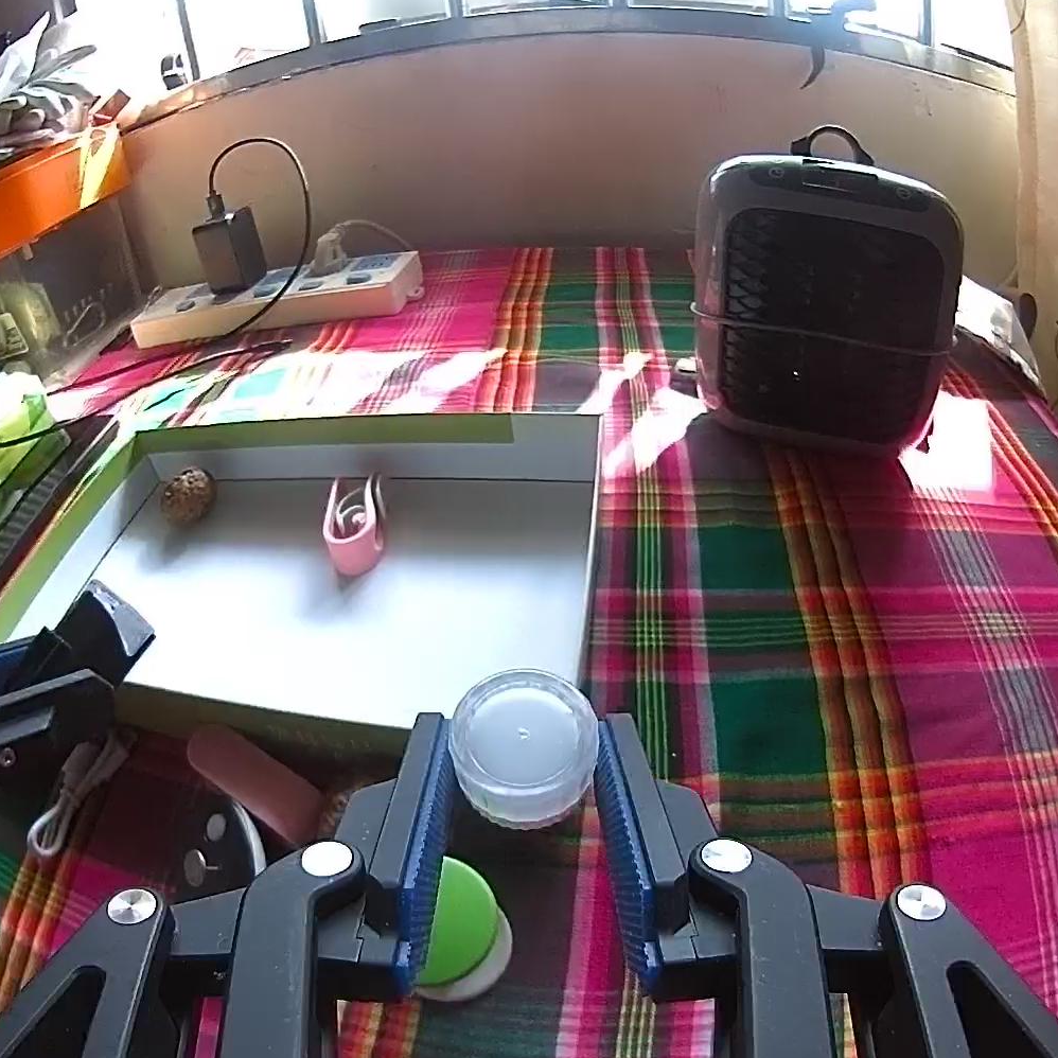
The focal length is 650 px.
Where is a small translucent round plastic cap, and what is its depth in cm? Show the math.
Location: (524, 736)
Edges: (523, 669), (523, 828)
Span in the image = 828 - 669 = 159 px
Physical span ≈ 3.0 cm
Distance from the camera = focal length × physical span / span in the image = 650 × 3.0 / 159 = 12.3 cm
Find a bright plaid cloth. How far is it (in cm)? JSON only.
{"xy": [936, 669], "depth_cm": 19.7}
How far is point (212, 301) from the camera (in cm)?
46.4
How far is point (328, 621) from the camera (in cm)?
24.0
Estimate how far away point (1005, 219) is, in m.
0.422
